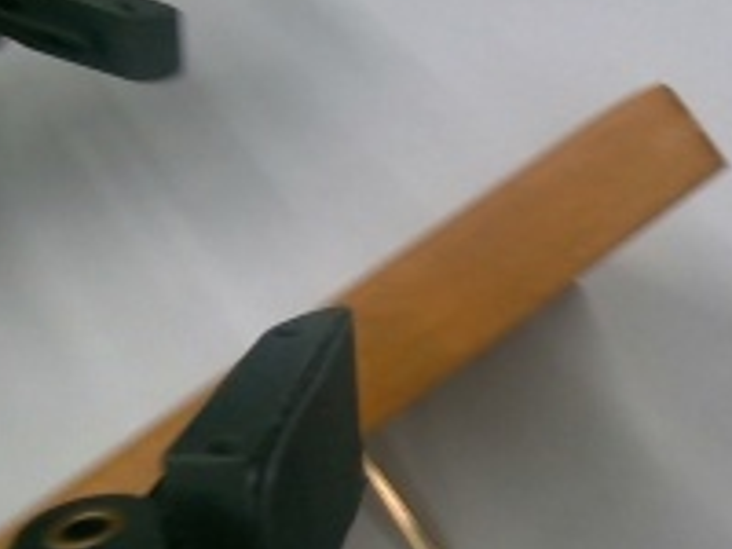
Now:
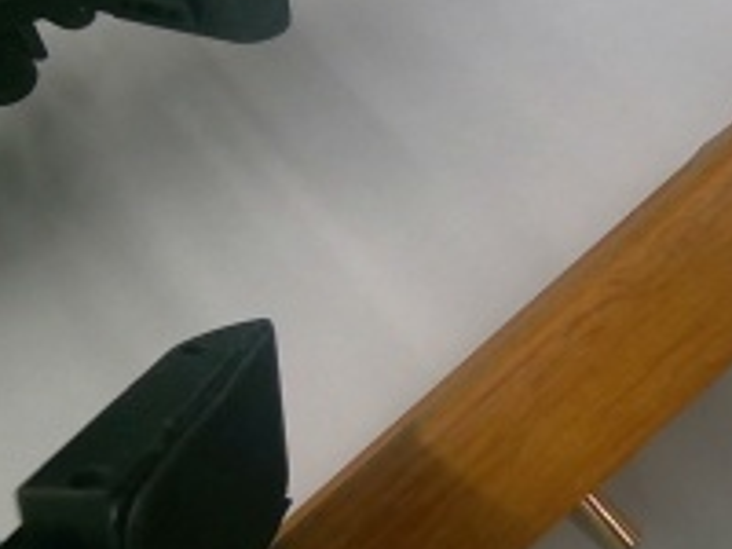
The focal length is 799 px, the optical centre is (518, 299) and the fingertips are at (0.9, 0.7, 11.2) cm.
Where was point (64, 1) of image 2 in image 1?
out of view
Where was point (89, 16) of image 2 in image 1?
out of view
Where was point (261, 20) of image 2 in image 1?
[157, 62]
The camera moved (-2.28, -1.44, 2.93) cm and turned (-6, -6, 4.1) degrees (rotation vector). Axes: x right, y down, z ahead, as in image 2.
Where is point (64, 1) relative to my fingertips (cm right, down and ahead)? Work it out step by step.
Match in image 1: out of view, so can't triangulate
Estimated depth ≈ 18.7 cm
Right of the camera ≈ -10.8 cm
Down from the camera ≈ -7.0 cm
From the fingertips = (right, down, depth) - fingertips = (-10.8, -7.0, 18.7) - (0.9, 0.7, 11.2) = (-11.7, -7.7, 7.5) cm
Would closing now pinch that exact spot? no
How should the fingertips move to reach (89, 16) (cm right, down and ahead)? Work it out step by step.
Match in image 1: out of view, so can't triangulate
Estimated depth ≈ 19.4 cm
Right of the camera = (x - centre x) × depth / focal length = (89 - 518) × 19.4 / 799 = -10.4 cm
Down from the camera = (y - centre y) × depth / focal length = (16 - 299) × 19.4 / 799 = -6.9 cm
From the fingertips = (right, down, depth) - fingertips = (-10.4, -6.9, 19.4) - (0.9, 0.7, 11.2) = (-11.3, -7.6, 8.2) cm
Would closing now pinch that exact spot? no
